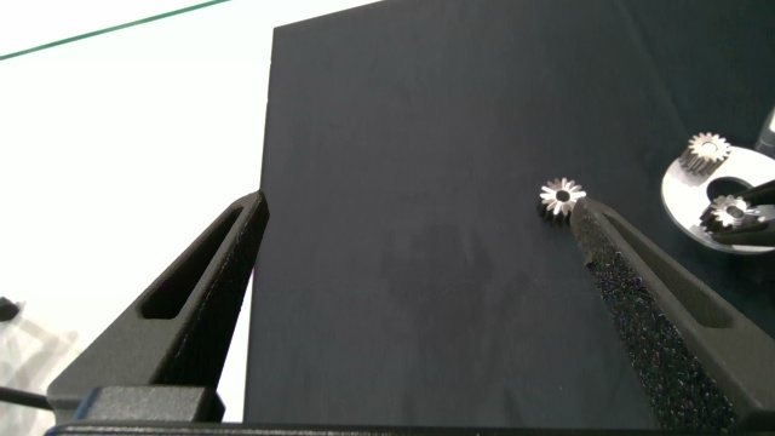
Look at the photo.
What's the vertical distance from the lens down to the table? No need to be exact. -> It's 18 in up.
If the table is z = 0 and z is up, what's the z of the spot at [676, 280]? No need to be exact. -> Its height is 14 in.
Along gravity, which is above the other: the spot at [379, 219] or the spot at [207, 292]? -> The spot at [207, 292] is higher.
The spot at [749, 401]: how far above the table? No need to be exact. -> It's 15 in up.
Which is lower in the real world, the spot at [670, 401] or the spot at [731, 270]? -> It's the spot at [731, 270].
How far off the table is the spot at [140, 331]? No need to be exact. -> Its height is 16 in.
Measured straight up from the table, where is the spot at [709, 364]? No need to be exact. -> Its height is 15 in.
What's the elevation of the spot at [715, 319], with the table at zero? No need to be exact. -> It's 15 in up.
